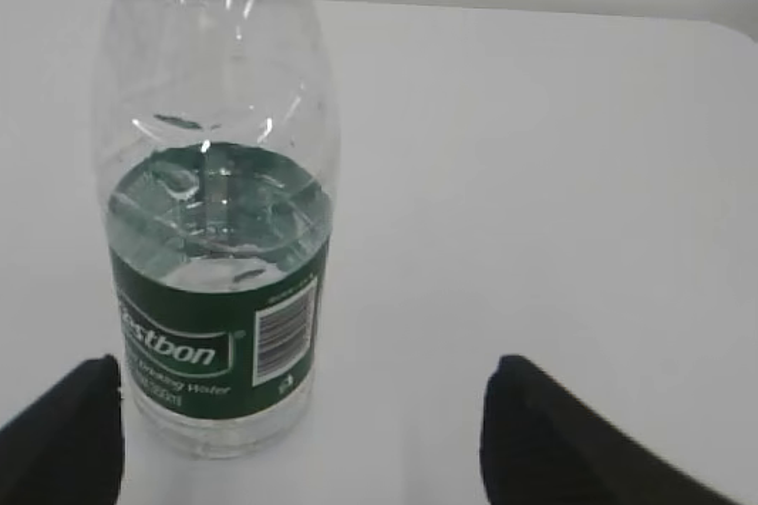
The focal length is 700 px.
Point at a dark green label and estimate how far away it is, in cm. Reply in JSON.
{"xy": [212, 354], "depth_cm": 18.1}
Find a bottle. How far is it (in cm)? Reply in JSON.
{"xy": [212, 130], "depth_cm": 35.7}
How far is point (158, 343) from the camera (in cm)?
18.3
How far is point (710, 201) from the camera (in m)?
0.328
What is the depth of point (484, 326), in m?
0.266
